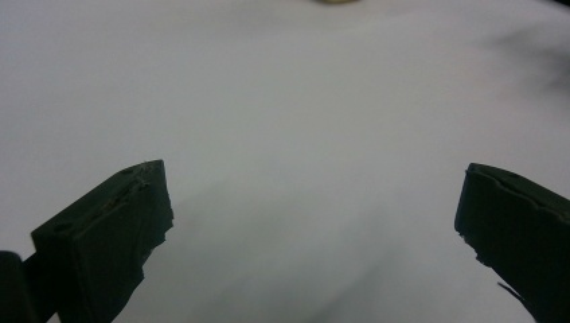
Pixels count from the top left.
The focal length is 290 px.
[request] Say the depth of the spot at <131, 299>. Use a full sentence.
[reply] The distance from the camera to the spot at <131, 299> is 11.3 cm.
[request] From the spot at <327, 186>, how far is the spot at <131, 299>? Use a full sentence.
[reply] The distance of the spot at <327, 186> from the spot at <131, 299> is about 10.6 cm.
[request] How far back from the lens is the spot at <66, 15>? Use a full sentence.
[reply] The estimated depth of the spot at <66, 15> from the camera is 23.6 cm.
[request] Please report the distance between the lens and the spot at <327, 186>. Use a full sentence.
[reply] The distance from the camera to the spot at <327, 186> is 16.4 cm.
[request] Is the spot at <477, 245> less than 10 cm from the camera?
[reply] yes
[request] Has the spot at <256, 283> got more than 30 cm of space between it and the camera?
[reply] no
